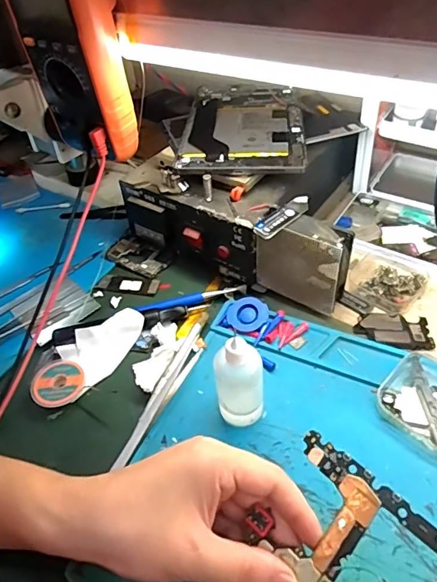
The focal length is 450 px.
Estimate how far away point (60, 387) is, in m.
0.378
